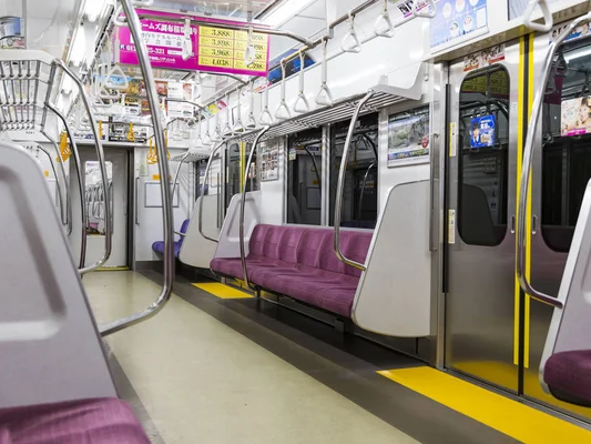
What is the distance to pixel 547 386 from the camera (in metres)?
2.27

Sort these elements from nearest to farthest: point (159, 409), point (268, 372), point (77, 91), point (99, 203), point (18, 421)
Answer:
point (18, 421) < point (159, 409) < point (268, 372) < point (77, 91) < point (99, 203)

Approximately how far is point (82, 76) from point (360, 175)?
4816 mm

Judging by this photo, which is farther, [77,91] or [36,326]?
[77,91]

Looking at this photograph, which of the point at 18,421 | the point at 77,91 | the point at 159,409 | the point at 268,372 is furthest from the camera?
the point at 77,91

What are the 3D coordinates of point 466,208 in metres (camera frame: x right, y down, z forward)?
(1.16, -0.09, 4.19)

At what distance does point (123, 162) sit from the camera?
37.1 ft

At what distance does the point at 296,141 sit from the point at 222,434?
450 centimetres

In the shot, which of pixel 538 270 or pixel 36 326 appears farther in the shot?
pixel 538 270

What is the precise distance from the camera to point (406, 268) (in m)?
4.36

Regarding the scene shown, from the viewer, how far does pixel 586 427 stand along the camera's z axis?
3164mm

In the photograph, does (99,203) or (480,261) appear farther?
(99,203)

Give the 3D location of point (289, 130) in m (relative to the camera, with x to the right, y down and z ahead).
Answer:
(-0.06, -0.99, 6.74)

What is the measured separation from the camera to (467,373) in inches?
163

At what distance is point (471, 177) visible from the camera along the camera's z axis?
4116 millimetres

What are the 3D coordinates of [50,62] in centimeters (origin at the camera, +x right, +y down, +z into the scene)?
(-130, -84, 329)

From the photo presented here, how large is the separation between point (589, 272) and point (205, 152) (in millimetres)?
7503

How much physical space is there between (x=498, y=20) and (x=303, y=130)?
11.1 ft

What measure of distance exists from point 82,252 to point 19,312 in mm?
2295

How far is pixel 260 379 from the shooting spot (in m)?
4.06

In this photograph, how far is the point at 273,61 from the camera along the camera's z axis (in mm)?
9863

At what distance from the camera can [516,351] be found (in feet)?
12.2

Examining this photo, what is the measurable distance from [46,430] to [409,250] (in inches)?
124
